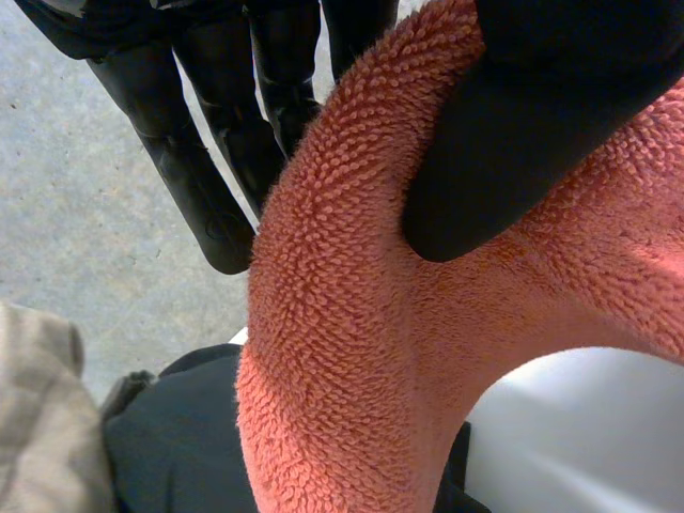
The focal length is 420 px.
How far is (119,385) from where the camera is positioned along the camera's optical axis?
0.784ft

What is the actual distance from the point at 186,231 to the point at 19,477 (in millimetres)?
429

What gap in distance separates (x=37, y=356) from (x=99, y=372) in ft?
1.372

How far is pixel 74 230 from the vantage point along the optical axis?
0.504 metres

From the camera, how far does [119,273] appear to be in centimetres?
52.7

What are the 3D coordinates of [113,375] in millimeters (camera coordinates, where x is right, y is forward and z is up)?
(-297, 540, -150)

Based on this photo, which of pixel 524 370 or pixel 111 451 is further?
pixel 524 370

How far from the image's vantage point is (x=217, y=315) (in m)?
0.578

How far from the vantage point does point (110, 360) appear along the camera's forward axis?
0.537 meters

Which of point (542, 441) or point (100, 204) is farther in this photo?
point (100, 204)

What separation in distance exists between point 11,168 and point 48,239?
3.46 inches

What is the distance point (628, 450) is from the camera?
0.528 feet

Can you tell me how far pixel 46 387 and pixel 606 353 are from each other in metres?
0.249

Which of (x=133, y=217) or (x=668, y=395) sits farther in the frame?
(x=133, y=217)

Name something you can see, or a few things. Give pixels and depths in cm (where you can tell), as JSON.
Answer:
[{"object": "dark cloth", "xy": [183, 438], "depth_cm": 16.5}, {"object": "orange towel", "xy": [353, 353]}]

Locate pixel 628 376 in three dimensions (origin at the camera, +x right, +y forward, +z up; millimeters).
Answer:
(125, 182, -51)

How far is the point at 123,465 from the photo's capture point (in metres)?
0.171

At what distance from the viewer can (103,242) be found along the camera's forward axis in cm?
51.6
